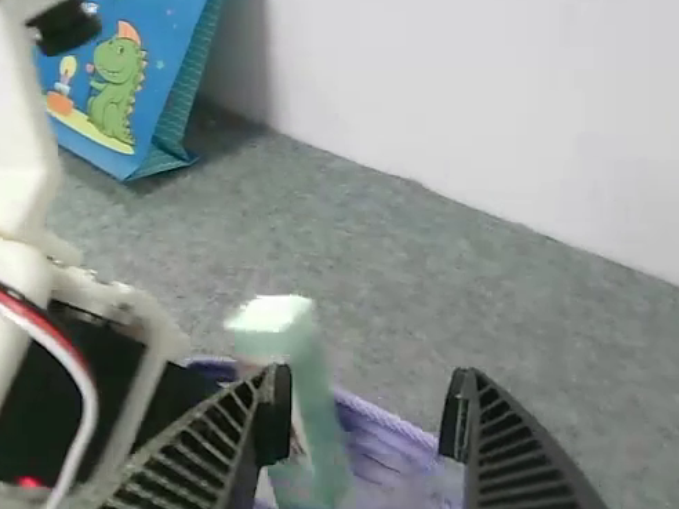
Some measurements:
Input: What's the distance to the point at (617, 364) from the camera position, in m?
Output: 0.416
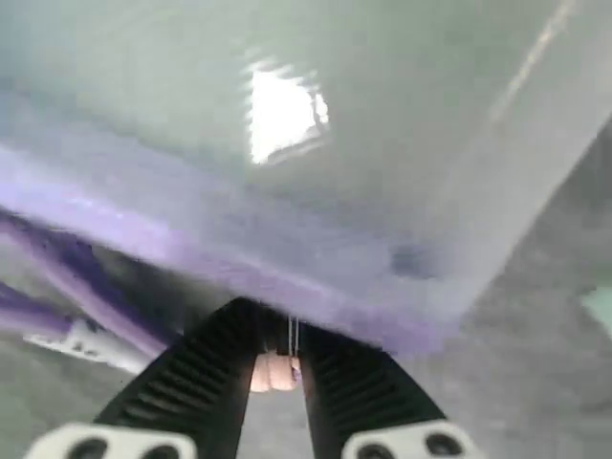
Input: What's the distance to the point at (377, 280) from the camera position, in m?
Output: 0.117
